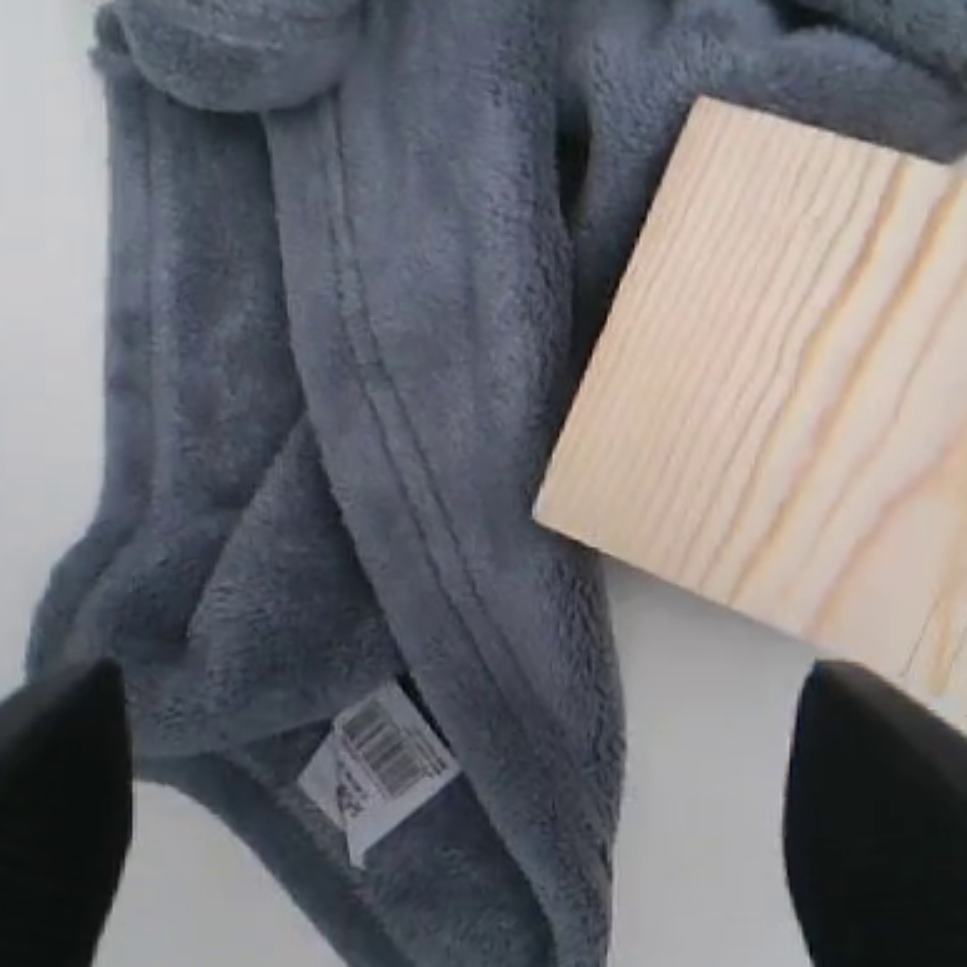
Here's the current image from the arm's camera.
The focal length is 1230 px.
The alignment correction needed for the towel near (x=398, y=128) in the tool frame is 1 cm to the left and 5 cm up.
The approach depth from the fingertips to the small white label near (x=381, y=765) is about 16 cm.
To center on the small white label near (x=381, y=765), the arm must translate left.
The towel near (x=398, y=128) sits 18 cm from the gripper's fingertips.
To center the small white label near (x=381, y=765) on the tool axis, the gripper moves 2 cm to the left and 10 cm down.
